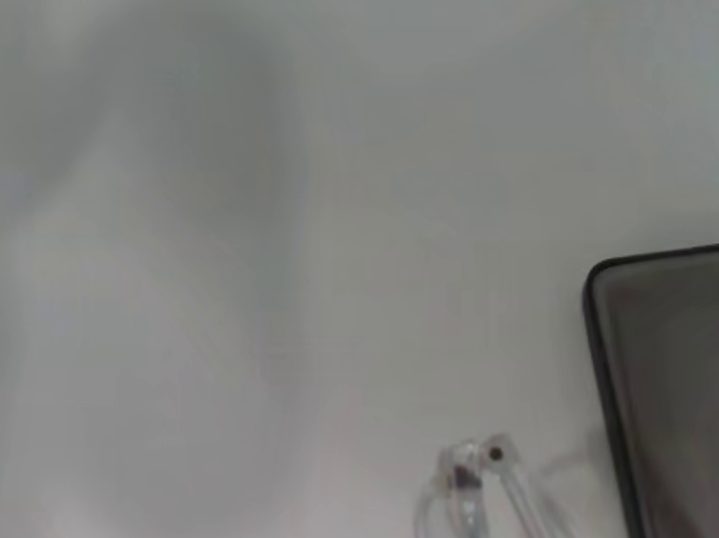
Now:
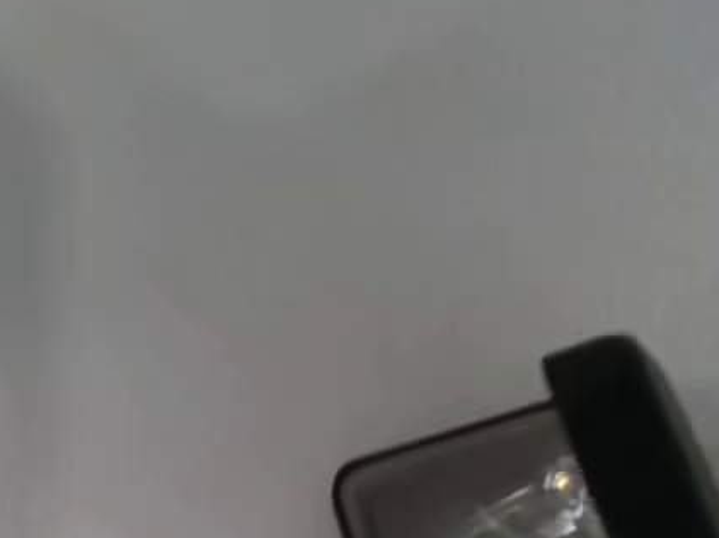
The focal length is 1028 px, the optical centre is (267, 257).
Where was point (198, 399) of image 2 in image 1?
[416, 258]
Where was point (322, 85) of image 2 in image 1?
out of view
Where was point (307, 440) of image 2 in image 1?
[514, 289]
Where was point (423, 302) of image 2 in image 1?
[615, 168]
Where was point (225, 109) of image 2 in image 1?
[427, 11]
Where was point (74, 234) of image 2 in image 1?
[301, 126]
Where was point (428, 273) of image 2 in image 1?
[619, 143]
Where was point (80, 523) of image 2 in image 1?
[324, 361]
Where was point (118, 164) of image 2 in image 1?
[335, 64]
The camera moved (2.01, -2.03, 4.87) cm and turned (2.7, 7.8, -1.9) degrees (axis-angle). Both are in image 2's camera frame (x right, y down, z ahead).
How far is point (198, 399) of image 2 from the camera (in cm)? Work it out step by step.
Same point in image 1: (416, 258)
Lens distortion: small
With the camera's turn undone = (416, 258) rotated by (-2.7, -7.8, 1.9) degrees = (274, 309)
Parallax in y = 309 - 399 = -90 px
Pixels from centre = 309 - 257 = 52 px
Depth = (focal length · move down - pixels from centre · move ahead) / parallax = (1028 · (-2.03) - 52 · 4.87) / (-90) = (-2086.84 - 253.24) / (-90) = -2340.08 / (-90) = 26.0 cm
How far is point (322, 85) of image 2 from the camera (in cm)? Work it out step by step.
Same point in image 1: out of view, so can't triangulate
Depth by eye ≈ 29.5 cm
